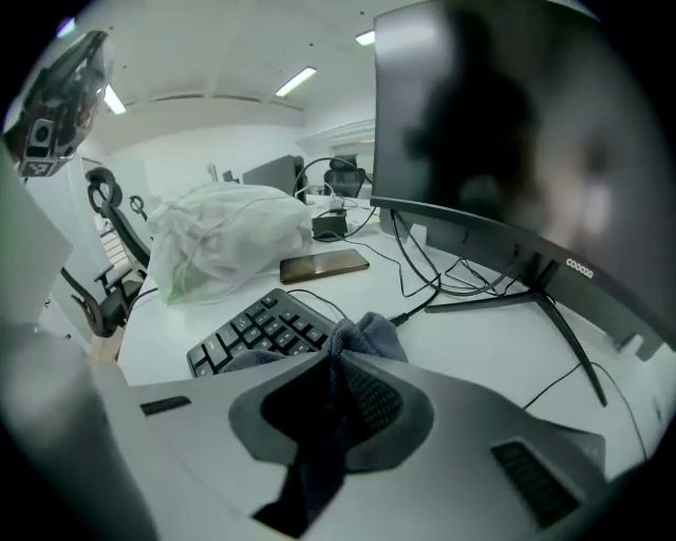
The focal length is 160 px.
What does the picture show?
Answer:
A fisheye view from a gripper holding a dark grey-blue cloth over a white office desk with a keyboard, a phone, a plastic bag and a large monitor.
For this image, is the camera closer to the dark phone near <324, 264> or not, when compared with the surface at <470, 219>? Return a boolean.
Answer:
false
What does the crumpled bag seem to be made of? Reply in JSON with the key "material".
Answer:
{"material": "plastic"}
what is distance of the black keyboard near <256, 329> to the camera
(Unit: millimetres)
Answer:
around 145 millimeters
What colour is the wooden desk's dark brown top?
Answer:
The desktop is white, not dark brown.
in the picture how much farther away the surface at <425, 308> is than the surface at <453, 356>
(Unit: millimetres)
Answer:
around 59 millimeters
